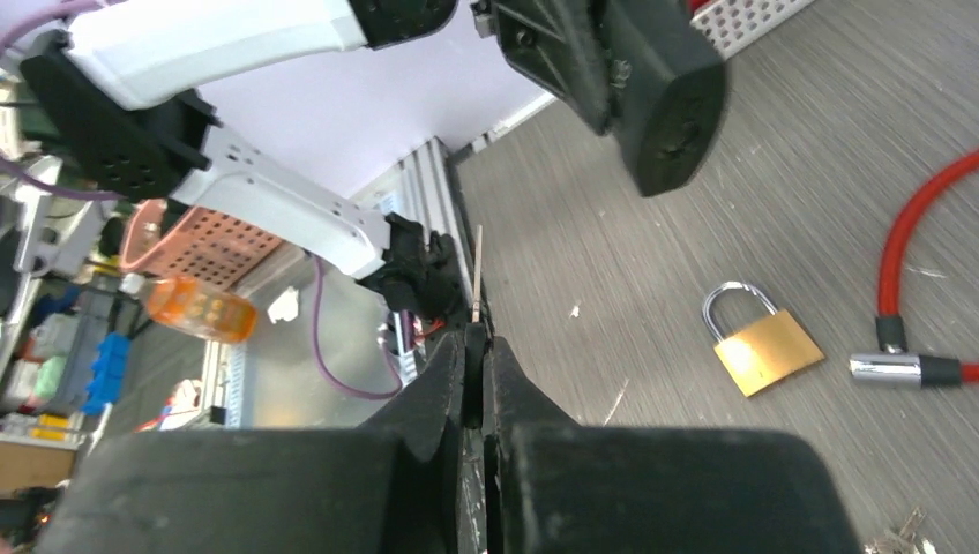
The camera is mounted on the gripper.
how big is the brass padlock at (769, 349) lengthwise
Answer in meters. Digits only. 0.100
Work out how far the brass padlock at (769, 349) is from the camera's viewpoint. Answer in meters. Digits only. 0.406
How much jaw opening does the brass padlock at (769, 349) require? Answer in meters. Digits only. 0.066
